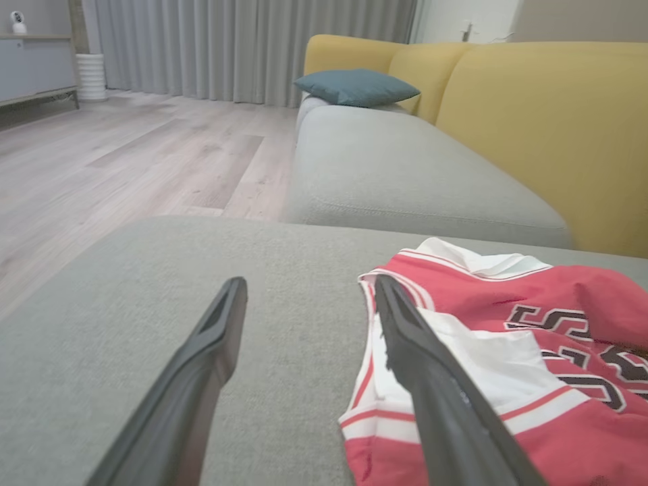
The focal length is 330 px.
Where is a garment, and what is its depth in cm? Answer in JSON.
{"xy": [607, 382], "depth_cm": 21.4}
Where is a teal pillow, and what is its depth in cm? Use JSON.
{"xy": [364, 88], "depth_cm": 153.2}
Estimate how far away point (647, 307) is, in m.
0.23
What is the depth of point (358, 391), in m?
0.21
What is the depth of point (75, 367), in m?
0.22
